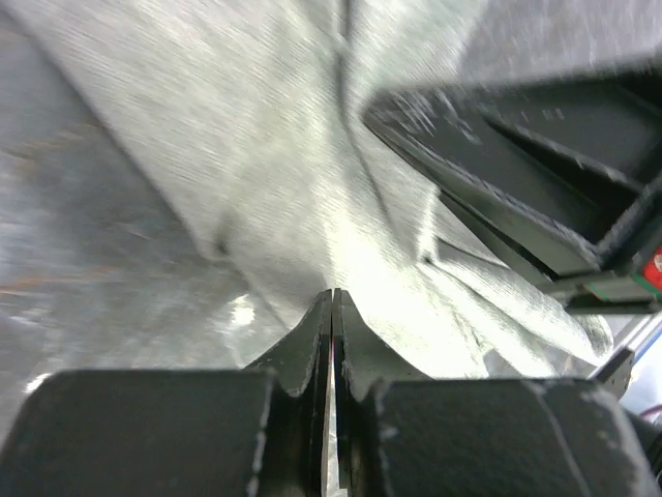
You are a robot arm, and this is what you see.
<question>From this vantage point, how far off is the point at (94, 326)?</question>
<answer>0.125 meters</answer>
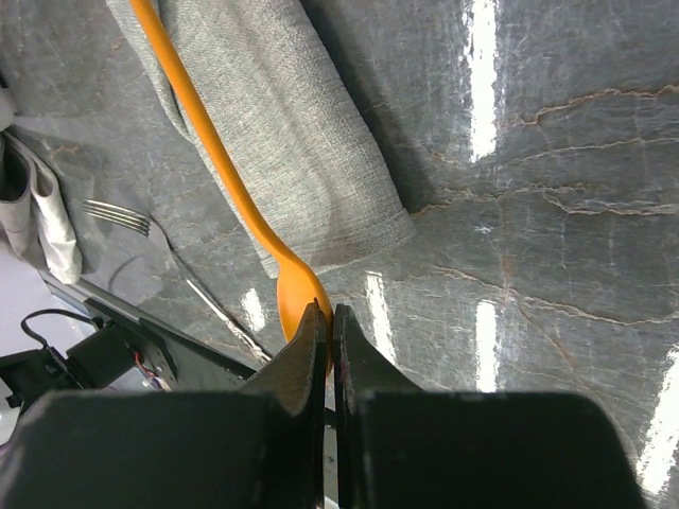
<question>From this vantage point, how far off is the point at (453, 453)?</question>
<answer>0.032 meters</answer>
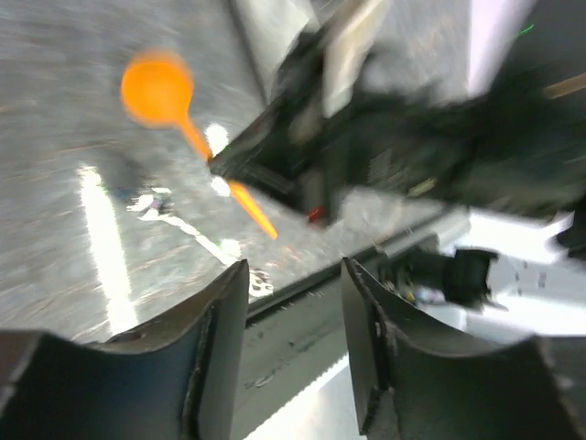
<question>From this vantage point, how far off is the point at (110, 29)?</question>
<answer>0.232 meters</answer>
